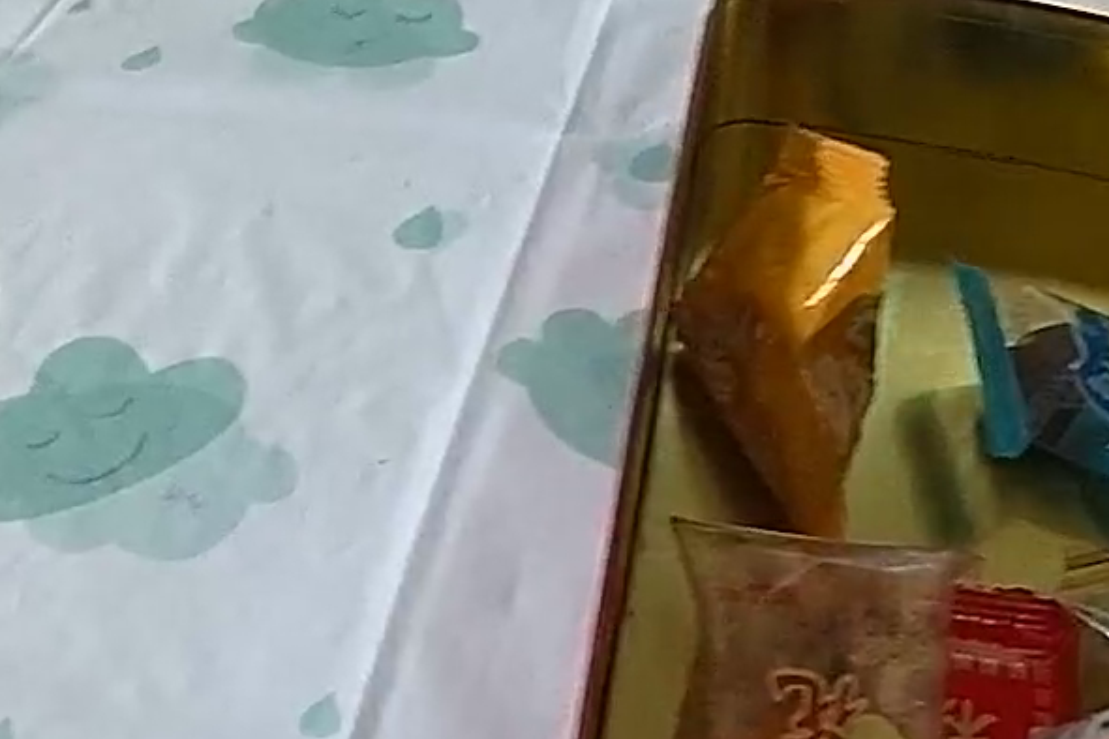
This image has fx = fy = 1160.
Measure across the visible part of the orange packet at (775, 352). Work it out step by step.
Real span: about 6.7 cm
Edge pixels: (758, 480), (805, 130)
Span in the image = sqrt((805 - 758)^2 + (480 - 130)^2) = 353 px
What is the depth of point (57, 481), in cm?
23.0
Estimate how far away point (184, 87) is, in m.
0.30
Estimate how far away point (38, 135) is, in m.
0.29
